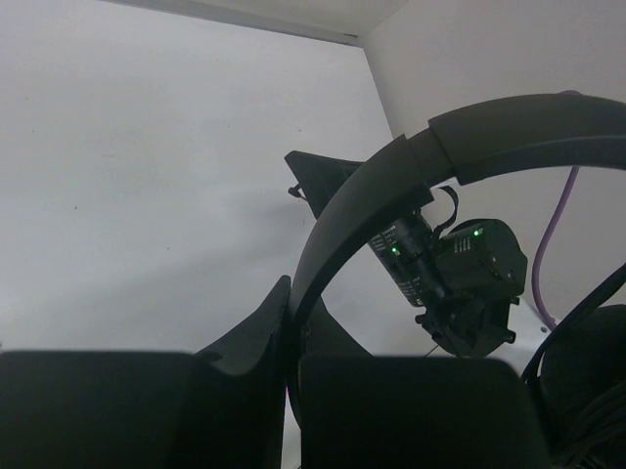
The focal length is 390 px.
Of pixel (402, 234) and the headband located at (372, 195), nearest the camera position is the headband located at (372, 195).
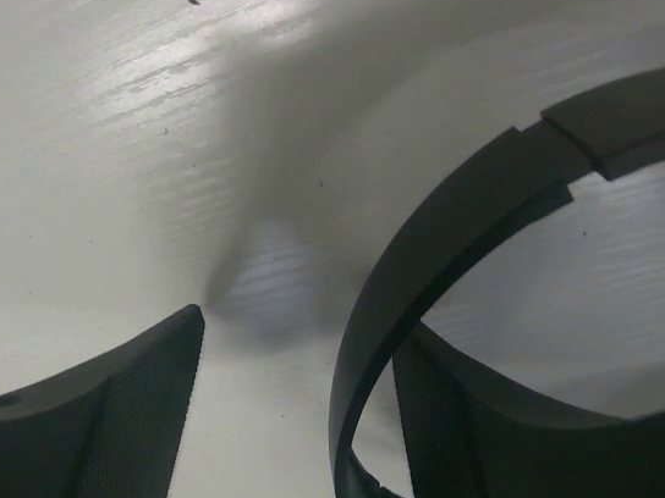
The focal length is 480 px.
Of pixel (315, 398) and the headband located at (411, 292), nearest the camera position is the headband located at (411, 292).
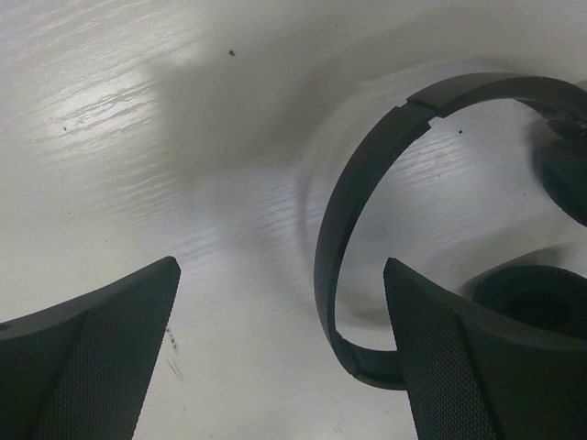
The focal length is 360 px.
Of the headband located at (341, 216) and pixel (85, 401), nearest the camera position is pixel (85, 401).
